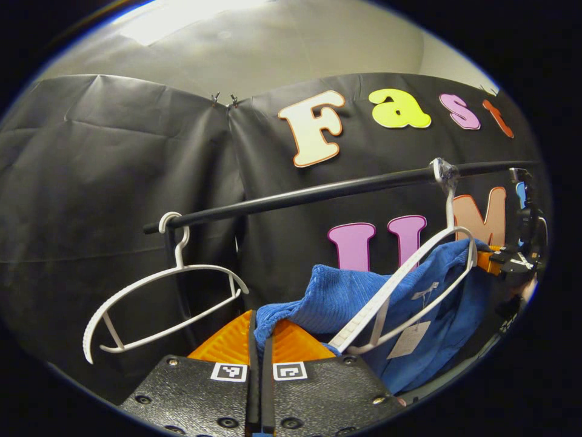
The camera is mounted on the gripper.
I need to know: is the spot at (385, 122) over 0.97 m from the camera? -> nope
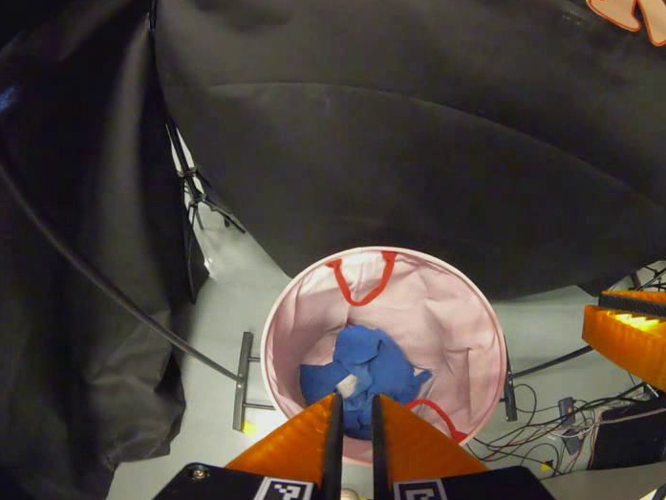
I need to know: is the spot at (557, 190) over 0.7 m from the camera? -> nope
